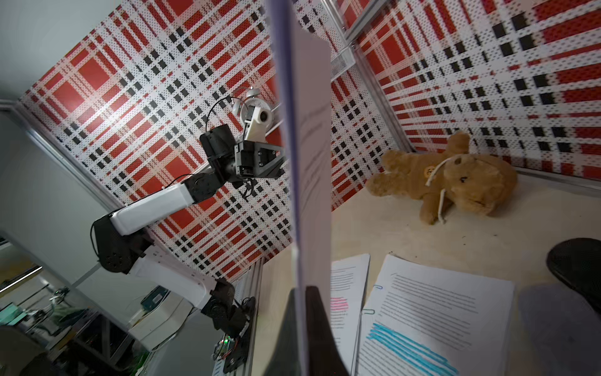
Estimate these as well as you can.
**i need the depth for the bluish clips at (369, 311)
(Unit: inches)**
16.5 inches

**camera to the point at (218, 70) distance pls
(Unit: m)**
0.730 metres

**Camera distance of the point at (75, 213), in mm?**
804 millimetres

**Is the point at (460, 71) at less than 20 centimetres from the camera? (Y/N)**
N

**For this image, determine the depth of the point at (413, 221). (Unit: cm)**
53.3 centimetres

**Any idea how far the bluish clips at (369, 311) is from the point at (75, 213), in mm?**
1084 millimetres

